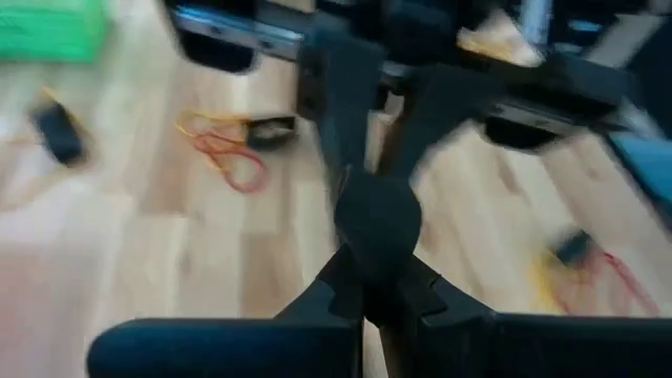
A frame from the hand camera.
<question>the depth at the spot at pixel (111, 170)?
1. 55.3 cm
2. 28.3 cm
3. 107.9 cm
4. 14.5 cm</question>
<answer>2</answer>
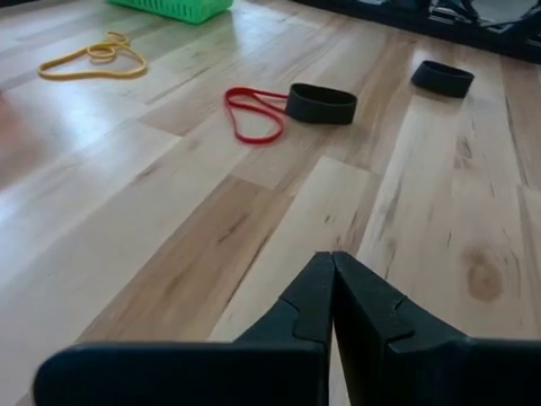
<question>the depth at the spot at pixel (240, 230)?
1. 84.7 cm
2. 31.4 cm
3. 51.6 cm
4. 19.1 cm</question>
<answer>4</answer>
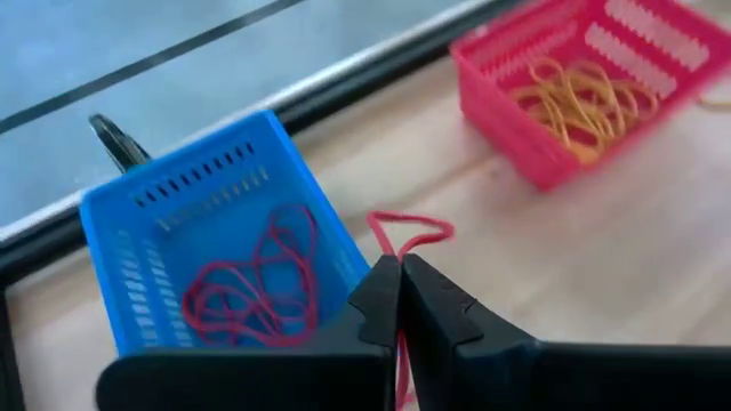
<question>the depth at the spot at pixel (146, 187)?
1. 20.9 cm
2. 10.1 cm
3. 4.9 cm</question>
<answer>1</answer>
